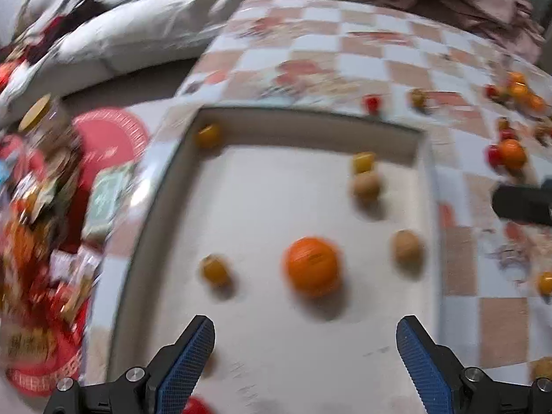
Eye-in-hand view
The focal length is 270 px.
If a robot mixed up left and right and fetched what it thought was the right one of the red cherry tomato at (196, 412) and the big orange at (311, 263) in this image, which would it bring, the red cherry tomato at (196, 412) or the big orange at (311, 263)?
the red cherry tomato

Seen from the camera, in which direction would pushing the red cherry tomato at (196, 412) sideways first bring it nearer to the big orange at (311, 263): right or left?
right

